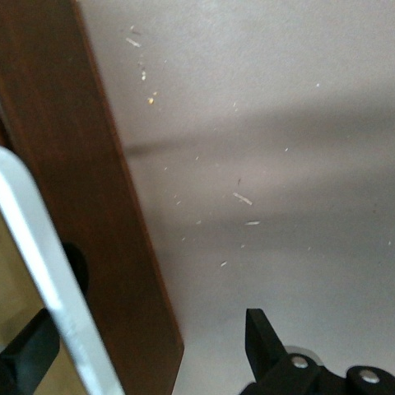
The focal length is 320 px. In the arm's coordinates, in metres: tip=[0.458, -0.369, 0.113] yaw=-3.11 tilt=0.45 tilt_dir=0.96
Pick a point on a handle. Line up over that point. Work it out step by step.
Handle: pixel (29, 246)
Where the gripper would land: (197, 215)
Error right in the picture ≈ -0.032 m
Error up in the picture ≈ 0.063 m (as if seen from straight overhead; perspective puts the point's pixel below the landing spot)
Picture right, in the arm's axes = (cos(yaw), sin(yaw)) = (cos(-3.11), sin(-3.11)) = (-1.000, -0.032)
Picture up, in the arm's axes = (-sin(yaw), cos(yaw)) = (0.032, -1.000)
Move = error right × picture right + error up × picture up = -0.032 × (-1.000, -0.032) + 0.063 × (0.032, -1.000) = (0.034, -0.062) m
Goal = tip + move = (0.458, -0.369) + (0.034, -0.062) = (0.492, -0.431) m
Length of the move = √(0.034² + (-0.062)²) = 0.071 m
Lined up before the move (within 0.02 m)? 0.071 ≥ 0.02, so no
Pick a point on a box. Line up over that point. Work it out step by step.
Box: pixel (95, 215)
Where the gripper would land: (197, 215)
Error right in the picture ≈ -0.056 m
Error up in the picture ≈ 0.027 m
Picture right, in the arm's axes = (cos(yaw), sin(yaw)) = (cos(-3.11), sin(-3.11)) = (-1.000, -0.032)
Picture up, in the arm's axes = (-sin(yaw), cos(yaw)) = (0.032, -1.000)
Move = error right × picture right + error up × picture up = -0.056 × (-1.000, -0.032) + 0.027 × (0.032, -1.000) = (0.057, -0.025) m
Goal = tip + move = (0.458, -0.369) + (0.057, -0.025) = (0.515, -0.394) m
Length of the move = √(0.057² + (-0.025)²) = 0.062 m
Lined up before the move (within 0.02 m)? 0.062 ≥ 0.02, so no
